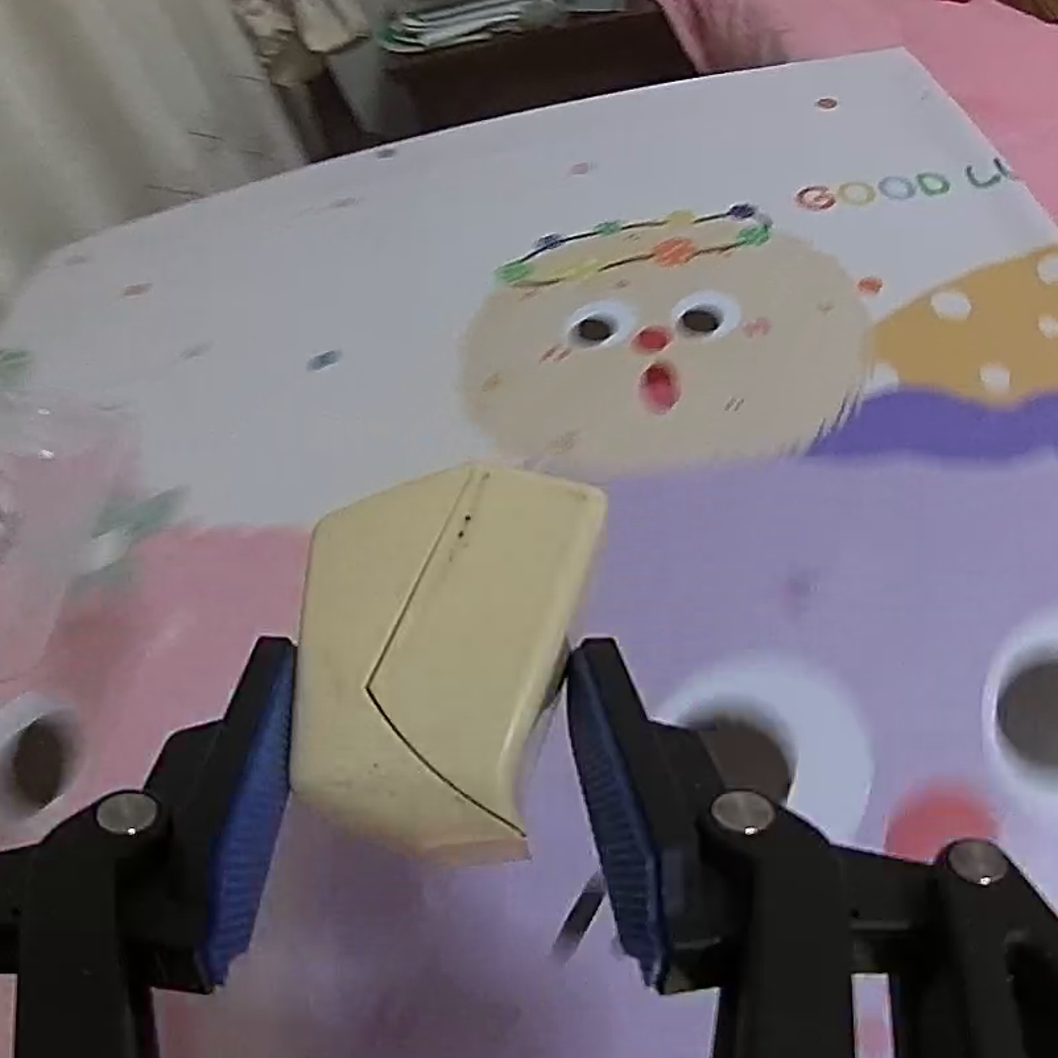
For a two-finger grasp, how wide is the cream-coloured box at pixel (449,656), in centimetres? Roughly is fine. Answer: approx. 4 centimetres
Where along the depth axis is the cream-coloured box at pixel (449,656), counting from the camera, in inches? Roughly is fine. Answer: approx. 5 inches
